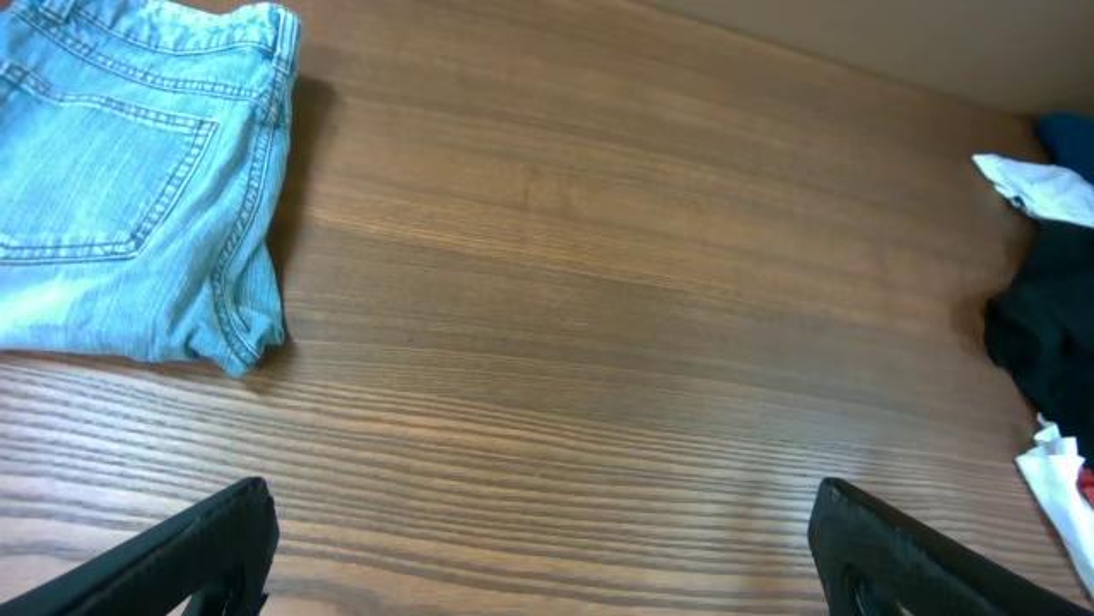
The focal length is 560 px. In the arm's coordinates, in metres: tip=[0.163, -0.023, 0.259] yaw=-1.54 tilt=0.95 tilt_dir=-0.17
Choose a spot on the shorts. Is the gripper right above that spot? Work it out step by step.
Shorts: at (146, 84)
Going straight down, the gripper lands at: (424, 565)
Error right in the picture ≈ -0.223 m
Error up in the picture ≈ 0.295 m
Picture right, in the arm's axes = (cos(yaw), sin(yaw)) = (cos(-1.54), sin(-1.54)) = (0.031, -1.000)
Picture up, in the arm's axes = (-sin(yaw), cos(yaw)) = (1.000, 0.031)
Move = error right * picture right + error up * picture up = -0.223 * (0.031, -1.000) + 0.295 * (1.000, 0.031) = (0.288, 0.232) m
New position = tip + move = (0.163, -0.023) + (0.288, 0.232) = (0.451, 0.209) m
Length of the move = sqrt(0.288^2 + 0.232^2) = 0.370 m
Lined up (within 0.02 m)? 0.370 >= 0.02, so no
